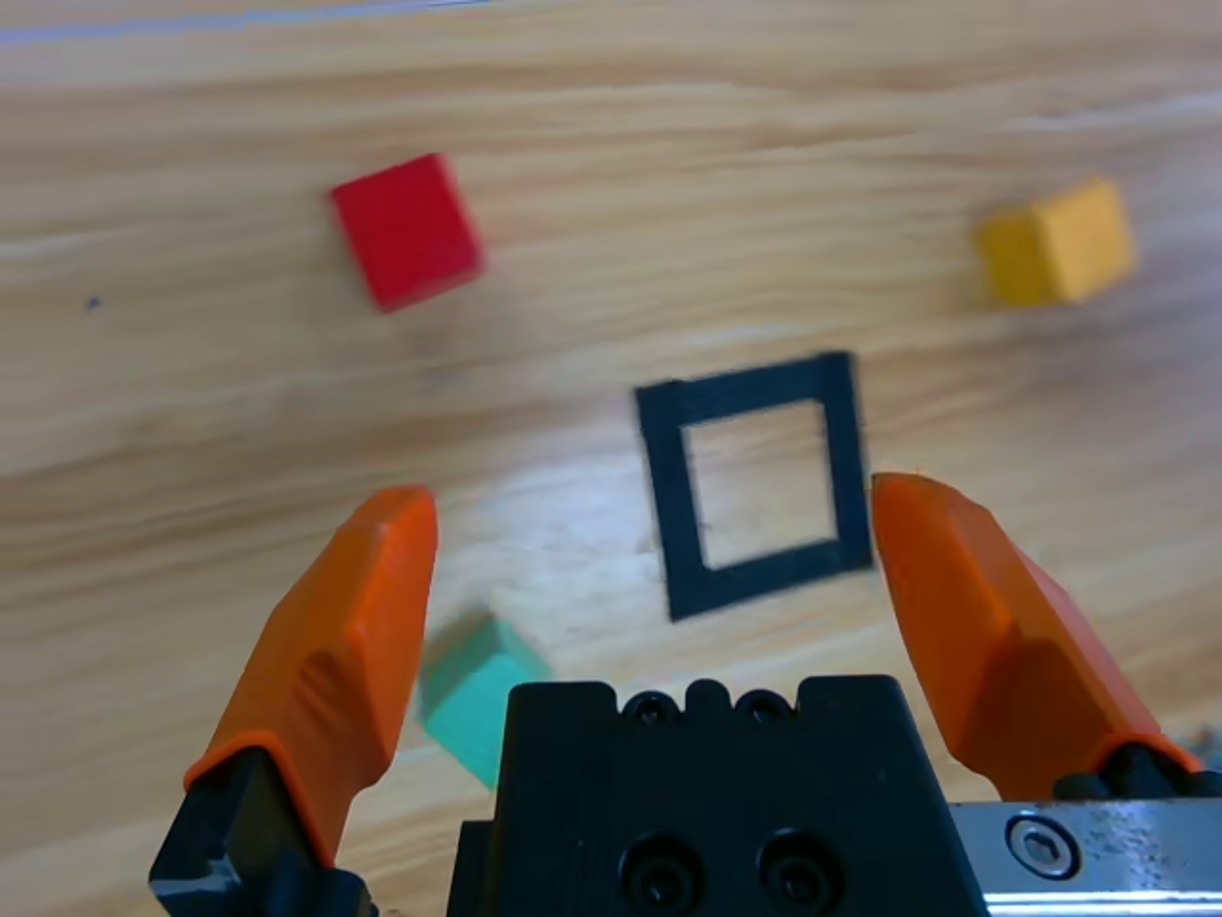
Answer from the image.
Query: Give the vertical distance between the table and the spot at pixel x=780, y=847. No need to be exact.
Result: 24 cm
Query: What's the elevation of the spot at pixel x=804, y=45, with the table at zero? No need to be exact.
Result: 0 cm
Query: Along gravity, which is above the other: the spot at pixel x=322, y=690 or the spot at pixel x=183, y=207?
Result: The spot at pixel x=322, y=690
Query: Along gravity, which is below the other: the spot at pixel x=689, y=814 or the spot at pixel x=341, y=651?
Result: The spot at pixel x=341, y=651
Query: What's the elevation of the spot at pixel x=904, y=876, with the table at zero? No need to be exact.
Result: 25 cm
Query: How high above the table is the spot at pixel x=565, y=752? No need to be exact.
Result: 23 cm
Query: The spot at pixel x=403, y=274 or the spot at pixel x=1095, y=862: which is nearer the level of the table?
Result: The spot at pixel x=403, y=274
